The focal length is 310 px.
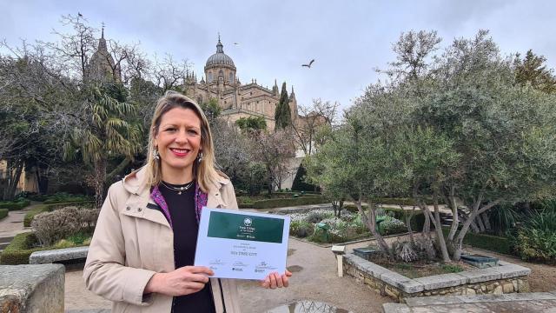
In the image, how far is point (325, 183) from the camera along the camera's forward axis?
6.54 metres

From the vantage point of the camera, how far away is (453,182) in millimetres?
6195

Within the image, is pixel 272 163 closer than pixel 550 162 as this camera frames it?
No

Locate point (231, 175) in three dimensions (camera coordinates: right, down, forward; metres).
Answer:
(-3.96, 1.59, 26.83)

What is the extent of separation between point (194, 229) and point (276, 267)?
1.52 ft

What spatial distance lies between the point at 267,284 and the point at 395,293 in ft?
15.7

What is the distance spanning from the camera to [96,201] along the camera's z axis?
40.1ft

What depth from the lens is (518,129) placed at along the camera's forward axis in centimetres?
581

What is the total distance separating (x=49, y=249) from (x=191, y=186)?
825 cm

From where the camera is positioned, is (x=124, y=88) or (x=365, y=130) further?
(x=124, y=88)

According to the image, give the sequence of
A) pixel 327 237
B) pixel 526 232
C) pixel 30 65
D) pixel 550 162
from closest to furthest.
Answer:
pixel 550 162
pixel 526 232
pixel 327 237
pixel 30 65

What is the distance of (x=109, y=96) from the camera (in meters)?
12.2

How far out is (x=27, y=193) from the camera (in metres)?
28.8

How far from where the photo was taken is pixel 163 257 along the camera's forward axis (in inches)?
57.6

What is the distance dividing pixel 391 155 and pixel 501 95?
2.55m

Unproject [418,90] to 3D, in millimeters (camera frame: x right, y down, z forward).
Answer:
(3077, -1438, 6898)

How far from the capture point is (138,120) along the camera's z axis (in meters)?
14.4

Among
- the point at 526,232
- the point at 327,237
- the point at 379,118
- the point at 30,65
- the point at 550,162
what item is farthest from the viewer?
the point at 30,65

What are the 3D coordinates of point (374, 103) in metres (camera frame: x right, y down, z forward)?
(2.28, -1.23, 7.39)

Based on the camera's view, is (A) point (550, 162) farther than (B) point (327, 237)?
No

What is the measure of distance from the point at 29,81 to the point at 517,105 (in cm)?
1640

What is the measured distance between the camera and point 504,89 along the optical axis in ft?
20.2

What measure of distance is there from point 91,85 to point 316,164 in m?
9.93
